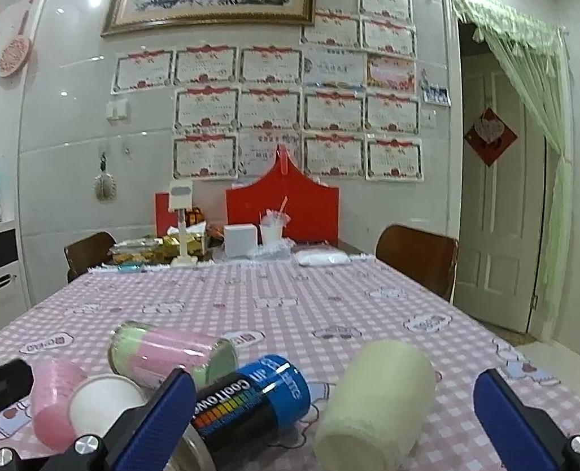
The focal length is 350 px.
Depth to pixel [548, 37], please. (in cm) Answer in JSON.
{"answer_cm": 145.2}
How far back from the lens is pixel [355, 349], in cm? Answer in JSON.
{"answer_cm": 42.7}
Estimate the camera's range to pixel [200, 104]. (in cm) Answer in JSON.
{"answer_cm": 137.3}
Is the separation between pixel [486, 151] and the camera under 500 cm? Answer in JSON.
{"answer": true}
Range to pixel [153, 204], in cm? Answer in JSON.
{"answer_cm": 140.1}
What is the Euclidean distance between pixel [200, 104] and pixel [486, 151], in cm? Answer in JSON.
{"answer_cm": 187.8}
